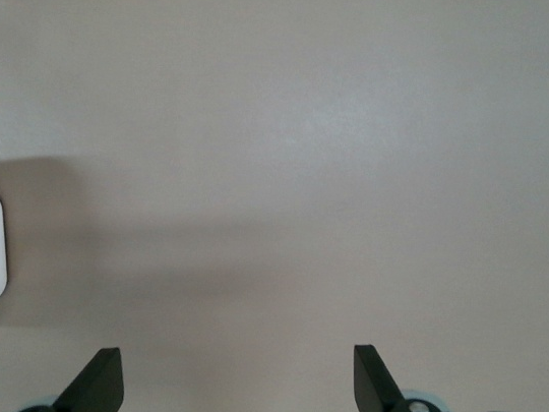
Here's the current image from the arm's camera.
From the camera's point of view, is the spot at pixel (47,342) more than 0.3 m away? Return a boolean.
true
